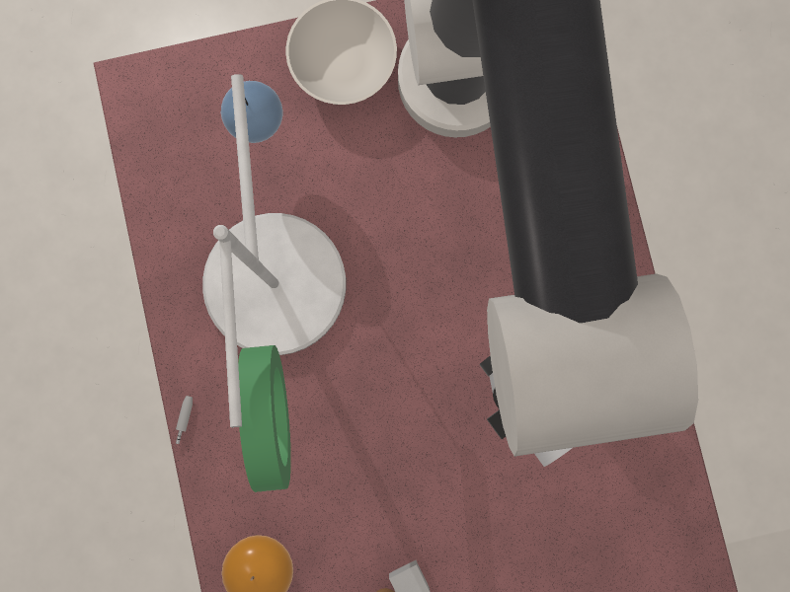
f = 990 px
I want to know how far the plug seen at (184, 416) is from the camera. Tell me briefly.
Estimated at 99.9 cm.
What's the range from the camera to the spot at pixel (356, 225)? Tell me briefly.
Somewhere near 103.0 cm.
Check whether the distance from the camera to the bowl seen at (341, 50) exceeds 180 cm. Reply YES or NO.
NO
Give an estimate of the distance between the spot at pixel (292, 326) and the spot at pixel (320, 293). Tell me briefly.
Best guess: 4.4 cm.
Please verify whether the lens is less than 40 cm from the ball seen at (257, 111). Reply YES or NO.
NO
I'm checking: the spot at pixel (612, 45) further than 400 cm from the camera? Reply YES or NO.
NO
What's the 3D distance the ball seen at (257, 111) to the plug seen at (184, 416)? Tell me briefly.
About 31.5 cm, straight-line.
